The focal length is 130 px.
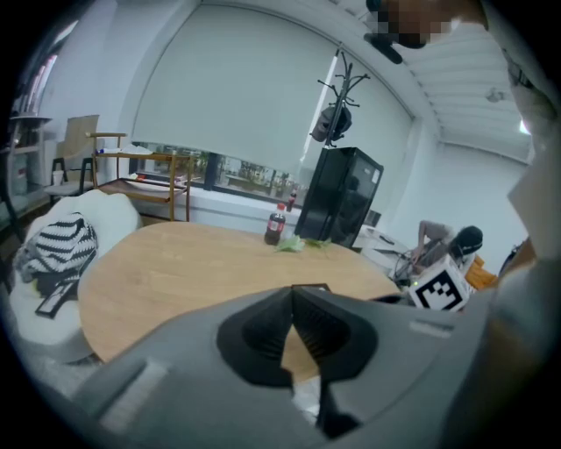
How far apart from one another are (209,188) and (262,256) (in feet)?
3.43

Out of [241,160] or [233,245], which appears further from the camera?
[241,160]

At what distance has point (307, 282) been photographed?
0.35 meters

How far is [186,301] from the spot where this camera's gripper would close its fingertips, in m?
0.23

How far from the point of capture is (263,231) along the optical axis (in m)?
1.22

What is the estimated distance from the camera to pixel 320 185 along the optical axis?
1030 millimetres

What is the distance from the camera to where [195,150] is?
999mm

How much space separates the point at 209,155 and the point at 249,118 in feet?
1.57

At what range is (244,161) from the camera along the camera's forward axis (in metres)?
1.18

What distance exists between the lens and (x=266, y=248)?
1.507ft

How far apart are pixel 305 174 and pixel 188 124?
46.58 inches

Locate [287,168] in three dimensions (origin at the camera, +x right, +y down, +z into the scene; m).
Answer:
(0.029, -0.525, 1.234)

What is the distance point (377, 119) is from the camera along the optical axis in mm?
1212

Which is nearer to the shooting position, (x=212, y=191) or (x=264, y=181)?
(x=212, y=191)

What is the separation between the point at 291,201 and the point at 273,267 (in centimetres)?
95.2

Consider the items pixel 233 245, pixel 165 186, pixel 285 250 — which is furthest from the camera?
pixel 165 186

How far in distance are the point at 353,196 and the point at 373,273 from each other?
1.859ft

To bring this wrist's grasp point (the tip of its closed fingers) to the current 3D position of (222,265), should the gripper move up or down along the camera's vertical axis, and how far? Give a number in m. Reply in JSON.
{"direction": "down", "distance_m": 0.058}

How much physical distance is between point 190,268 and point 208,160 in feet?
3.64

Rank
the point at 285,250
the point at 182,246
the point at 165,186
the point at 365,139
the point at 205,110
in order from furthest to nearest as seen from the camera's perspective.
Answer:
the point at 365,139
the point at 205,110
the point at 165,186
the point at 285,250
the point at 182,246

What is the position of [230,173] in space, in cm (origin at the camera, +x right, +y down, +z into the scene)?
(-52.2, -47.9, 118.3)

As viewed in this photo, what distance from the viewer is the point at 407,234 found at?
1.70m

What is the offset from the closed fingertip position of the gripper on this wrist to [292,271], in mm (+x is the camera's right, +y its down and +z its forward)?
(17, 94, 273)

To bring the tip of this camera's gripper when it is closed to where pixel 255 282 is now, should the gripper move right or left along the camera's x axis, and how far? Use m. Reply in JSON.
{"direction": "left", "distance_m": 0.077}

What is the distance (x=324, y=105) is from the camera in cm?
104.7

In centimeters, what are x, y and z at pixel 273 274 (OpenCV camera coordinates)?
(-2.8, 14.2, 35.0)

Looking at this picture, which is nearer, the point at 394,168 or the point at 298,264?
the point at 298,264
